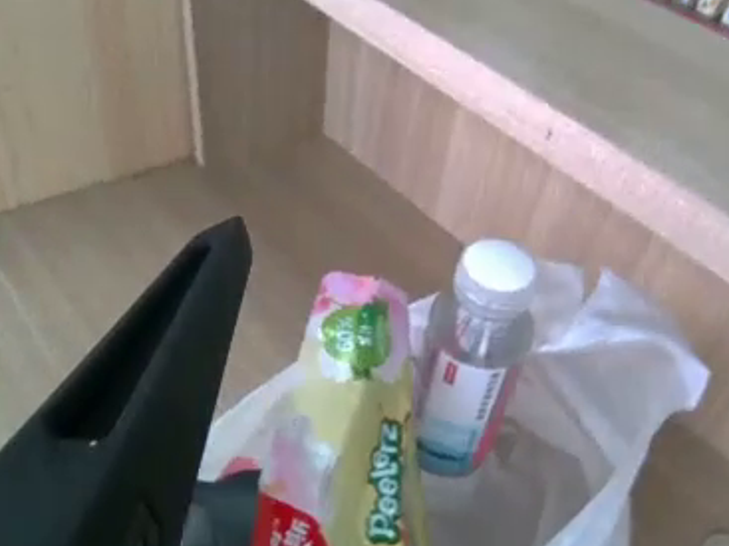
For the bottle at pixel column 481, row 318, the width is 5.0 centimeters.
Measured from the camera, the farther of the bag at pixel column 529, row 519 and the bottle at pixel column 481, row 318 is the bag.
